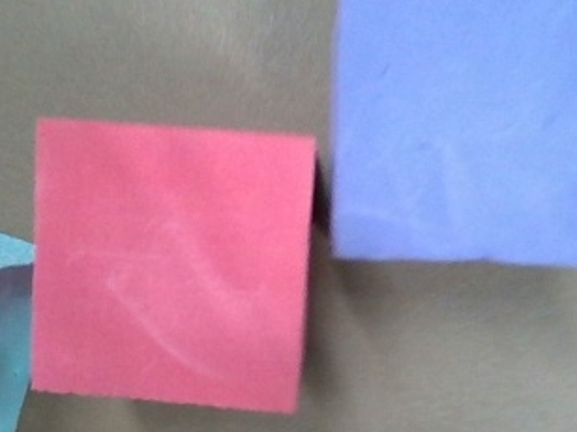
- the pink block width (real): 5.8 cm
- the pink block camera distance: 15.4 cm
